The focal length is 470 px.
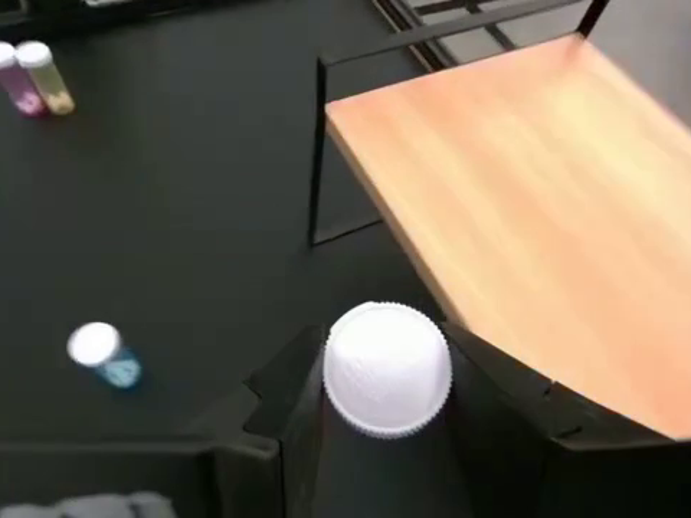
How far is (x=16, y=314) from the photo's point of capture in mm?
339

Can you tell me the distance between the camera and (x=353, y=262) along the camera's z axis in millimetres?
392

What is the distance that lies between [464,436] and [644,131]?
10.63 inches

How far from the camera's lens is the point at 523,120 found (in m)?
0.28

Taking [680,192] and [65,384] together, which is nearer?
[680,192]

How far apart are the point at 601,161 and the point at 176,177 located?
1.099 feet

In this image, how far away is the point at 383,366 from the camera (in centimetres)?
9.2

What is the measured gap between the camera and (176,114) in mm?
457

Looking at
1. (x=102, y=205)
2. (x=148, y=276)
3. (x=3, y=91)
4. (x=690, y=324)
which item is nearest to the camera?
(x=690, y=324)

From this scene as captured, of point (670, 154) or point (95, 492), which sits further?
point (670, 154)

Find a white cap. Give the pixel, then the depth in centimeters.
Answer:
[387, 369], 9.2 centimeters

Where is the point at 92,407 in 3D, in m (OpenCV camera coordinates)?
(-0.173, 0.102, 0.312)

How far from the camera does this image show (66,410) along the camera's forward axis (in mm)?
309

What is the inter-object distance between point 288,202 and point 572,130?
0.765 feet

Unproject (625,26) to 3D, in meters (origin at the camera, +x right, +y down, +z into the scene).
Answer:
(1.266, -1.053, 2.129)

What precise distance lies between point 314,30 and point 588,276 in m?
0.45

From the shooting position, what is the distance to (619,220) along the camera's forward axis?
0.796 feet

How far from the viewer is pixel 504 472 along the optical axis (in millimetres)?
71
